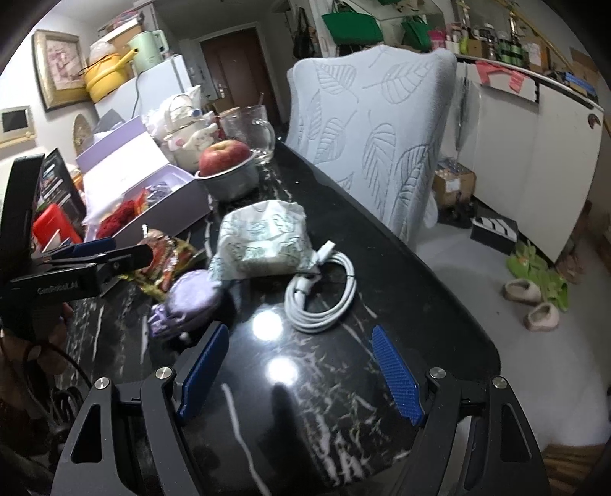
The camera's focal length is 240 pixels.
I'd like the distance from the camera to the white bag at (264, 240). 7.5 inches
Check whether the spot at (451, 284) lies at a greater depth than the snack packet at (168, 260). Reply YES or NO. YES
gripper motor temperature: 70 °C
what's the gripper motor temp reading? 70 °C
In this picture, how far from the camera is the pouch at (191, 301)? 6.7 inches
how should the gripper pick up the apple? Close gently around its sides and lift straight up so it doesn't bruise.
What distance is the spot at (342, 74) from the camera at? 15.4 inches
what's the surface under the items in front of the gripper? glossy black table with white veining
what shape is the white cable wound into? a rounded loop
